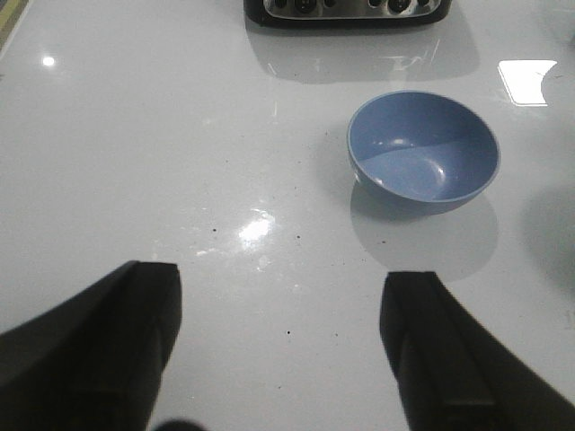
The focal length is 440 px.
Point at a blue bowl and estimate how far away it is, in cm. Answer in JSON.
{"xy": [424, 154], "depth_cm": 45.1}
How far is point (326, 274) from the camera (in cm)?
38.0
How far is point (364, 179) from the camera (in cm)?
38.3
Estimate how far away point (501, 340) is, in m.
0.348
